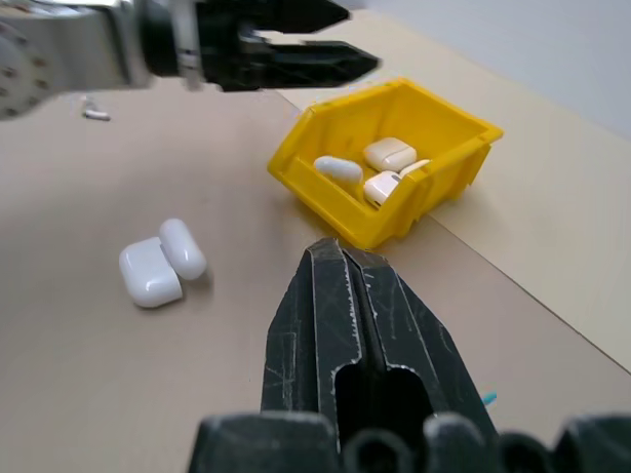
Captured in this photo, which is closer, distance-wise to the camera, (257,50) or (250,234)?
(257,50)

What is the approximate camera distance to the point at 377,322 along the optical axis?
6.5 cm

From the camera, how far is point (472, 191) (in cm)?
39.2

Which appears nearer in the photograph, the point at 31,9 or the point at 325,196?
the point at 31,9

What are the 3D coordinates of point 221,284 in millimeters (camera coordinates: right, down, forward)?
(-64, 32, 272)

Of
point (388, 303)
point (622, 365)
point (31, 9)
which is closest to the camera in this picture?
point (388, 303)

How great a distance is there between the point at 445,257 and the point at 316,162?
0.127 m

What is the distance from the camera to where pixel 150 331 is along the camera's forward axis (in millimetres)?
240

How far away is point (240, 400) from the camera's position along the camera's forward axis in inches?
8.73

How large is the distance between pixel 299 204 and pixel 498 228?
0.176 meters

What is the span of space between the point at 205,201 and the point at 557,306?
0.926ft

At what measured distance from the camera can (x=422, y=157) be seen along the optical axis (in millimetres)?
391

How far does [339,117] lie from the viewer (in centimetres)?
32.4

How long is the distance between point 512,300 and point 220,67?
0.846 ft

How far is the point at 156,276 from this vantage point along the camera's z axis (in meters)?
0.250

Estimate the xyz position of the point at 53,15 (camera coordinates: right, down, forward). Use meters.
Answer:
(-0.131, -0.110, 0.197)

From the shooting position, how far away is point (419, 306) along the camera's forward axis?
69mm

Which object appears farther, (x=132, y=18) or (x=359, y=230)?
(x=359, y=230)

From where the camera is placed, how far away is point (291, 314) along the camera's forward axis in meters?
0.067

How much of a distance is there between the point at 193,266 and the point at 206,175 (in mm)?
123

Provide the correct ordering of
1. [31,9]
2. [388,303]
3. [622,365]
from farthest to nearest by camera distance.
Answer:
[622,365] → [31,9] → [388,303]

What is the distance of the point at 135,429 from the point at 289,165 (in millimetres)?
199

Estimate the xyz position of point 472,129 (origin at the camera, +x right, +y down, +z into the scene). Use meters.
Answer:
(0.136, -0.092, 0.350)
